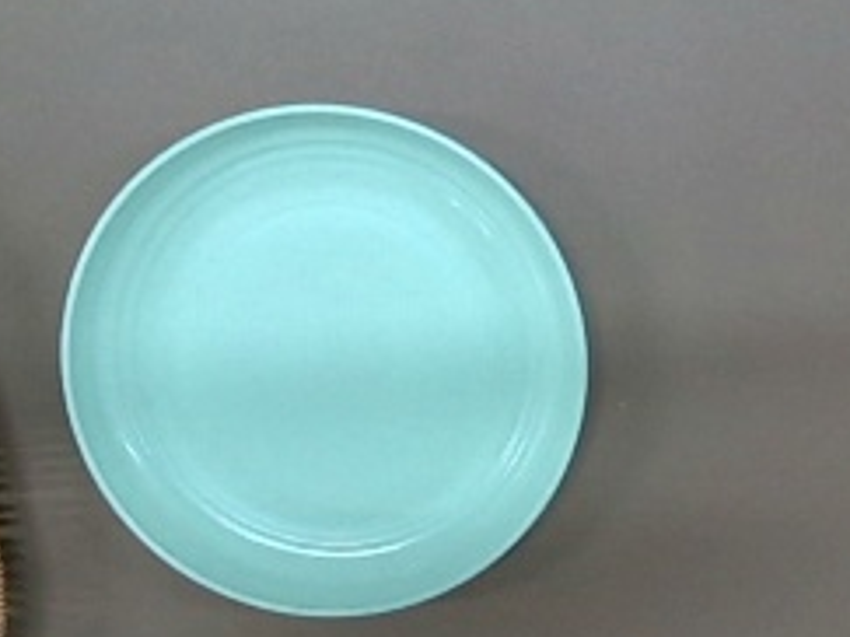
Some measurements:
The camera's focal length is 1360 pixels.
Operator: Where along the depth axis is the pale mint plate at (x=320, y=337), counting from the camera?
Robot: About 52.9 cm.
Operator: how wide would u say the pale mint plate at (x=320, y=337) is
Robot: About 19.7 cm.
